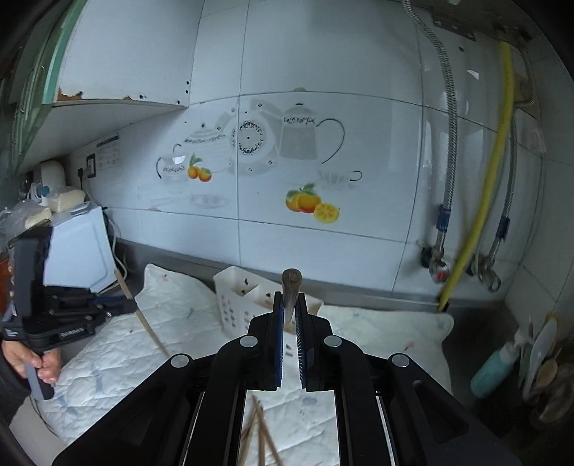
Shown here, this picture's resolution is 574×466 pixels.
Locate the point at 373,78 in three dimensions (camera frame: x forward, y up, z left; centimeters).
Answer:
(27.1, 27.6, -14.6)

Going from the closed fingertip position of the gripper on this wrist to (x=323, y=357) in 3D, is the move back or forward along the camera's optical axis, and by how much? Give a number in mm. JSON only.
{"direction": "back", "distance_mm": 58}

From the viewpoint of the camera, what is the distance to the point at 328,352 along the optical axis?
0.071m

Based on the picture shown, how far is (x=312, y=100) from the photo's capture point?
1.039ft

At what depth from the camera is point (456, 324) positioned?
1.176ft

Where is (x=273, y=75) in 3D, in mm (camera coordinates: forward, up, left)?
(311, 302, 24)

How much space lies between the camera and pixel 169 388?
47mm

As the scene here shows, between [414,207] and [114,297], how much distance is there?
1.527 feet

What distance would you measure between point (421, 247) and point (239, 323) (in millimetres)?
363

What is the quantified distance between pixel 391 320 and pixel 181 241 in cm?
51.7

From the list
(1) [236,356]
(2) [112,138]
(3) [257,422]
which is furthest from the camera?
(2) [112,138]

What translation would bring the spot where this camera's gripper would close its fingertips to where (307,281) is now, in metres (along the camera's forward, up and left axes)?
(0.316, -0.039, -0.041)

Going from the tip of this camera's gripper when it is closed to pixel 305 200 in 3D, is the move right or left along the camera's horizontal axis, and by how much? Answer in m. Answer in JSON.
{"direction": "right", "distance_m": 0.032}

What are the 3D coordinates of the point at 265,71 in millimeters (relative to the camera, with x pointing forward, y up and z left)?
(311, 313, 38)

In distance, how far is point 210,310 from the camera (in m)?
0.496

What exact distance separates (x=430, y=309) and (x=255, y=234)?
39.8 cm

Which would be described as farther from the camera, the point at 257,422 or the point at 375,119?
the point at 375,119

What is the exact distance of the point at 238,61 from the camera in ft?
1.020

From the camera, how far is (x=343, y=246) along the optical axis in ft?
1.325

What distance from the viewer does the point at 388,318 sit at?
391 millimetres

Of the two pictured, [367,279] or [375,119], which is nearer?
[375,119]

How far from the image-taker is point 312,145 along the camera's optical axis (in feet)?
1.141

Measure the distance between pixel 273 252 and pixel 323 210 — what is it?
0.442 ft

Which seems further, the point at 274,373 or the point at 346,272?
the point at 346,272

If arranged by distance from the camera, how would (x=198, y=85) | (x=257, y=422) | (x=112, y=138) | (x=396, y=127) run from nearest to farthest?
(x=257, y=422) < (x=396, y=127) < (x=198, y=85) < (x=112, y=138)

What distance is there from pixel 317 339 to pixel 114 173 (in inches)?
28.88

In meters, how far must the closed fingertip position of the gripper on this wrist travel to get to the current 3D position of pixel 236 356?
0.066
